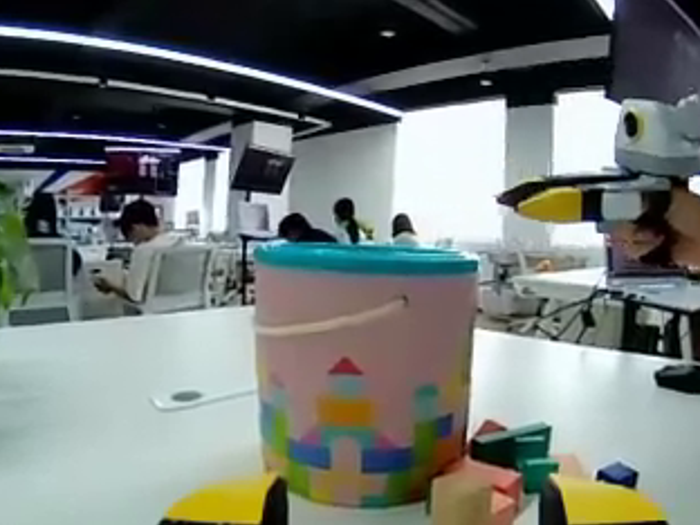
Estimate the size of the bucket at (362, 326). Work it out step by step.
Real span ≈ 17.2 cm
Opposite edges: (259, 375), (470, 375)
Apparent span = 470 - 259 = 211 px
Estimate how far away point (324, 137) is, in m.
6.496
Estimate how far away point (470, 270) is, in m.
0.368
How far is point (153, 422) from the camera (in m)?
0.463
